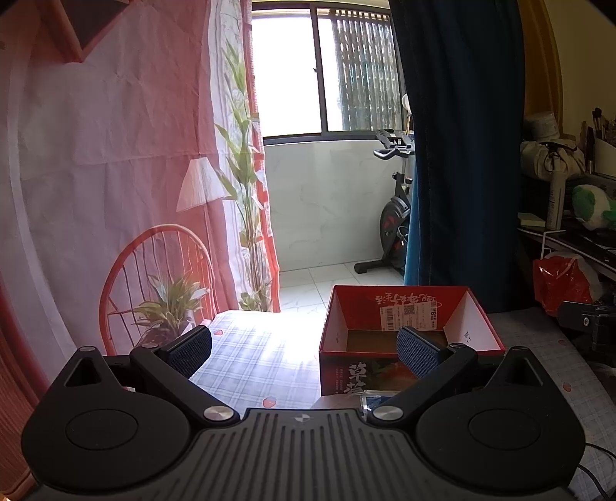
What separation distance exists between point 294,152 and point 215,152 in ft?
4.672

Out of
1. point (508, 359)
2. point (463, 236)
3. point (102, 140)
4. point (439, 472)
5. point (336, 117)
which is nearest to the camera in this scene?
point (439, 472)

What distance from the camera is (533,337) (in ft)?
1.733

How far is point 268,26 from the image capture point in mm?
1767

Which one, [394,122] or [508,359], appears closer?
[508,359]

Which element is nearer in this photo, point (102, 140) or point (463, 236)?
point (102, 140)

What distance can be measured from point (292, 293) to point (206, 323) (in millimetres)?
1268

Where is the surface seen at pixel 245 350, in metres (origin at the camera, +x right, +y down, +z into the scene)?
(-0.132, 0.208, 0.629)

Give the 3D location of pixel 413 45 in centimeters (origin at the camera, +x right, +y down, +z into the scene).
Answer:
(25.3, -48.9, 48.6)

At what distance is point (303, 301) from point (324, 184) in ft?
3.023

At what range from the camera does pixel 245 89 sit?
35.82 inches

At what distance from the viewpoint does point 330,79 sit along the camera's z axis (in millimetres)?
2008

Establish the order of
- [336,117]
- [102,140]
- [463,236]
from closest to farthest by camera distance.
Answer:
[102,140]
[463,236]
[336,117]

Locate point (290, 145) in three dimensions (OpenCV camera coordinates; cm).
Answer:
(-9.8, -85.8, 204.4)

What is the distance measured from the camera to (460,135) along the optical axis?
1.763 ft

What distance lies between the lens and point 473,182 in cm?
56.2

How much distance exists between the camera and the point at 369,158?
2.142 meters

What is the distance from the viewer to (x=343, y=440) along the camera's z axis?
0.051 m

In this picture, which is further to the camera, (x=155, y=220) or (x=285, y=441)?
(x=155, y=220)

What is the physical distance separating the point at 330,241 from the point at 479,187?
1.786m

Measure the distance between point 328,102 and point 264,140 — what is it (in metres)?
0.610

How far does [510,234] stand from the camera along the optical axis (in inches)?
22.55

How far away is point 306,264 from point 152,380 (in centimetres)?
230.1
